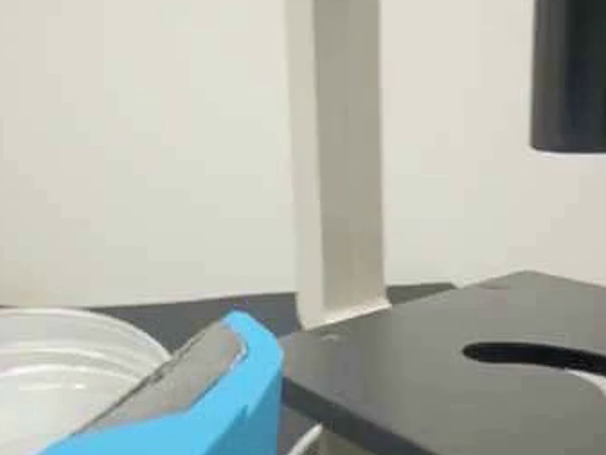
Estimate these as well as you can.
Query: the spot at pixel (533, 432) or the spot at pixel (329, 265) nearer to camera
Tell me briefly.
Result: The spot at pixel (533, 432), it seems.
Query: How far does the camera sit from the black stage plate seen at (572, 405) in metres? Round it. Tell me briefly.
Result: It's 0.26 m away.
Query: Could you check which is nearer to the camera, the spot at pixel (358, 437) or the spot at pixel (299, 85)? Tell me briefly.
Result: The spot at pixel (358, 437).
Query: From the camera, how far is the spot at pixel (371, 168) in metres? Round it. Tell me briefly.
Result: It's about 0.39 m away.
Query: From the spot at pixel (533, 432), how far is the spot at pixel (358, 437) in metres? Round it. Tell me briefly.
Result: My estimate is 0.05 m.
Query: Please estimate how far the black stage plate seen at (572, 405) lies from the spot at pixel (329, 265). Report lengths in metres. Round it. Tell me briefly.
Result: That's roughly 0.15 m.
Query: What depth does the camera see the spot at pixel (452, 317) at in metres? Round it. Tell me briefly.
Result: 0.36 m.
